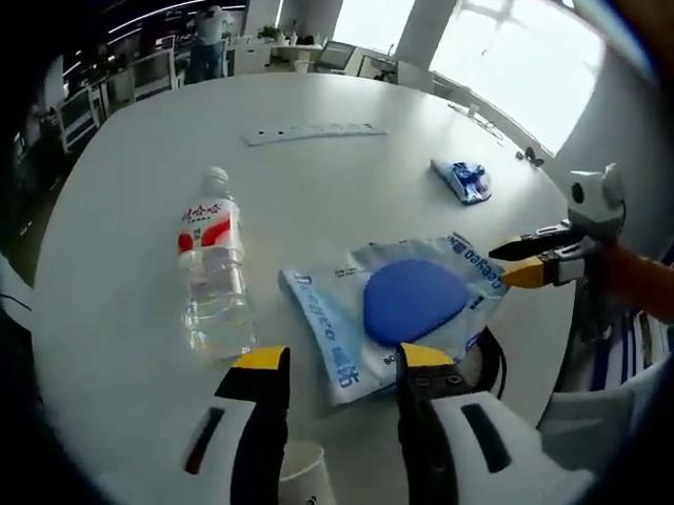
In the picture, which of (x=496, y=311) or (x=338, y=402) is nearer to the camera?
(x=338, y=402)

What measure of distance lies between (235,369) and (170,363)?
99 millimetres

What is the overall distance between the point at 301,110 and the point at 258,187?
10.91 inches

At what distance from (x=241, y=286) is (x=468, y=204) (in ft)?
1.20

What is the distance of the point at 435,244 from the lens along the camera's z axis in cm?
23.3

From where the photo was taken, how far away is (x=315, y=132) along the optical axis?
1.144ft

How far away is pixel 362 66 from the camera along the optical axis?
7.187ft

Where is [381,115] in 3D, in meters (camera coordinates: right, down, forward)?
(0.100, -0.355, 0.495)

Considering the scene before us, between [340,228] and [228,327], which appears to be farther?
[340,228]

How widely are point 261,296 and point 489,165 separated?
2.233 ft

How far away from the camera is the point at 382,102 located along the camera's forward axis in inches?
23.16

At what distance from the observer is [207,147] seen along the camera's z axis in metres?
0.27

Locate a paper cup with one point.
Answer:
[300,473]

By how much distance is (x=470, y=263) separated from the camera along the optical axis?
212 mm

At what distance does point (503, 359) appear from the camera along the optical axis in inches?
6.64

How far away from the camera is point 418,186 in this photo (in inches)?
12.67

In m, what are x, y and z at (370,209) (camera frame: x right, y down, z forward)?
(0.032, -0.049, 0.261)

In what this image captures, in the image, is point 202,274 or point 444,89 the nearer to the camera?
point 202,274
